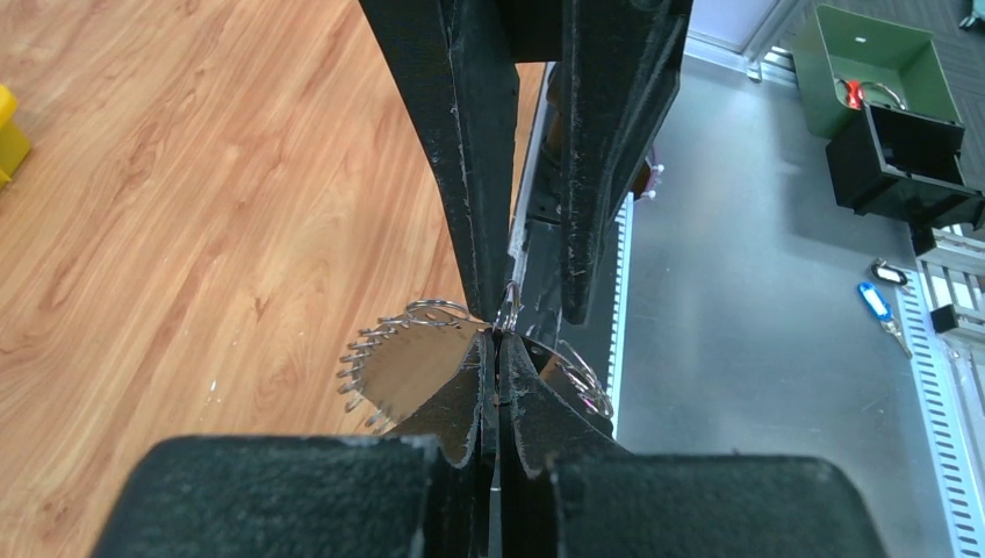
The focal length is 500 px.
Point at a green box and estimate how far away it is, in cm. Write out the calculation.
Position in the image: (849, 45)
Endpoints: (796, 75), (937, 58)
Size in the image = sqrt((937 - 796)**2 + (75 - 58)**2) = 142 px
Physical size ~ 21.3 cm
Distance = focal length * physical size / size in the image = 500 * 21.3 / 142 = 75.0 cm
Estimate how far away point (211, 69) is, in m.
0.55
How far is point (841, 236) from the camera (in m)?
0.62
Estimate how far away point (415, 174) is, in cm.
53.7
